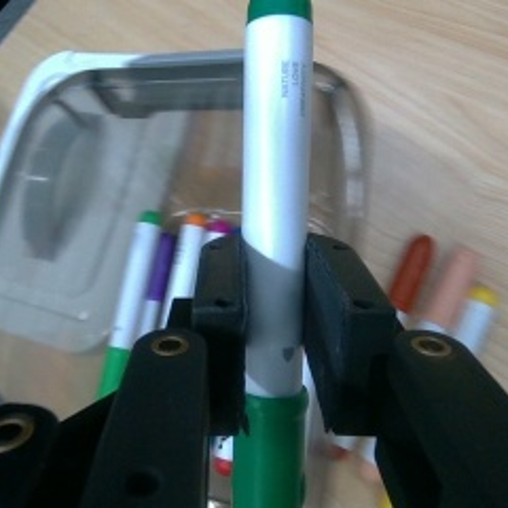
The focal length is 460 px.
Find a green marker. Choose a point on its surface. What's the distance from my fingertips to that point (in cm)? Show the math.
Where the fingertips would meet: at (264, 280), depth ~ 11.2 cm
Green marker: at (267, 470), depth ~ 9.6 cm
Forward = object depth - fingertip depth = 9.6 - 11.2 = -1.6 cm
Right of the fingertips ~ 0.0 cm
Down from the fingertips ~ 3.9 cm
Total distance = sqrt(forward**2 + right**2 + down**2) = sqrt((-1.6)**2 + 0.0**2 + 3.9**2) = 4.2 cm
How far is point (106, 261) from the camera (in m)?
0.332
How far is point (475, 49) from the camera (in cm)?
29.8
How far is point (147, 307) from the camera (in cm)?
29.4
